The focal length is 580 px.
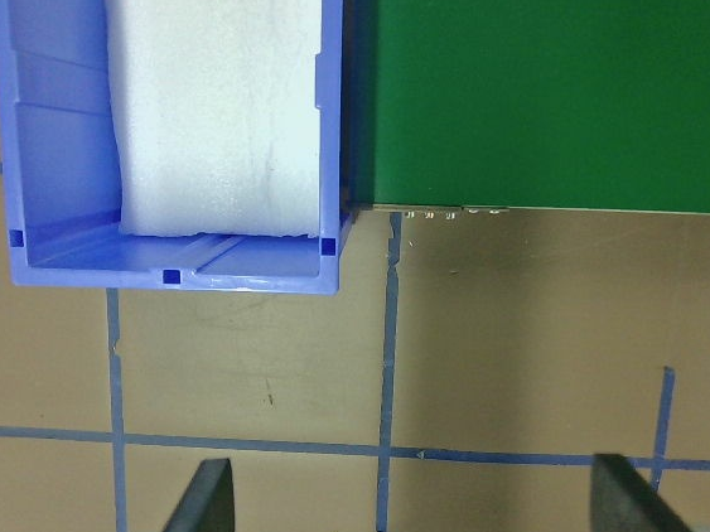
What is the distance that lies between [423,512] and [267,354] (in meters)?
0.20

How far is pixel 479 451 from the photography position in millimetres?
520

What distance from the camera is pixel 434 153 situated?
0.40 m

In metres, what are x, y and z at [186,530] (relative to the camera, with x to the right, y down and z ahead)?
(-0.033, 0.051, 0.113)

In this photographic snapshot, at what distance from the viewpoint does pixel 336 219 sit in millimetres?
354

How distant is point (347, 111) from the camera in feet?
1.28

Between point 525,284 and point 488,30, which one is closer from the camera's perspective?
point 488,30

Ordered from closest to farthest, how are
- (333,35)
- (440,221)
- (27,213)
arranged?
(333,35), (27,213), (440,221)

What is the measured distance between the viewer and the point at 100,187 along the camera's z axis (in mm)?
440

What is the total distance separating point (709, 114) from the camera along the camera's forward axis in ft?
1.26

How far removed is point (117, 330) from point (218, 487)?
0.42 metres

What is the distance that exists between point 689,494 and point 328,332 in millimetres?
354

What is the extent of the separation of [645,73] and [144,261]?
1.160 ft

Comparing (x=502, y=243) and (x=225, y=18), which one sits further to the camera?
(x=502, y=243)

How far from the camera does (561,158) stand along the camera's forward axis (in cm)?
39.2

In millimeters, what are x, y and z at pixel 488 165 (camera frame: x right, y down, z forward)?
(91, -68, 395)

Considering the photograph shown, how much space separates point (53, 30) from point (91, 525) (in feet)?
1.43

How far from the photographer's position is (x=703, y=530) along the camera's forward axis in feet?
1.72

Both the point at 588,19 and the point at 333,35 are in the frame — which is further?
the point at 588,19

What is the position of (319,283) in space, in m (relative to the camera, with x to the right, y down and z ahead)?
(-0.022, 0.010, 0.357)

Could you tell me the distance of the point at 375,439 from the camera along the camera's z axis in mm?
522

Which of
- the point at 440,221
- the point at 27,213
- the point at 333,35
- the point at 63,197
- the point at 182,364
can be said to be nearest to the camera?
the point at 333,35

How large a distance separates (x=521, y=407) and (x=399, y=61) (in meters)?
0.31
